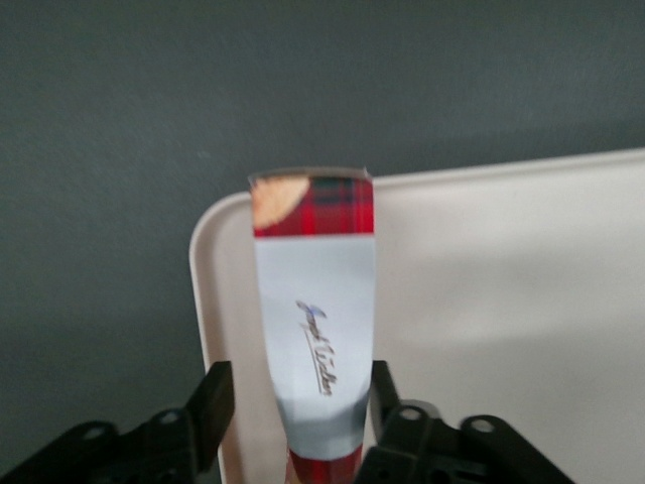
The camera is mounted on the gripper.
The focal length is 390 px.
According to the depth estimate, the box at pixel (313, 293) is 124 mm from the camera.
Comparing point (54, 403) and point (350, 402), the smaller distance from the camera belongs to point (350, 402).
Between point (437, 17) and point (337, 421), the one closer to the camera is point (337, 421).
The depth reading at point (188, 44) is 196 mm.
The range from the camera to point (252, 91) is 198 mm.
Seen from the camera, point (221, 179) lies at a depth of 203 mm.
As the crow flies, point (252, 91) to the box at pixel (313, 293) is 124 mm.
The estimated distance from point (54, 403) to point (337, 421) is 174 mm.
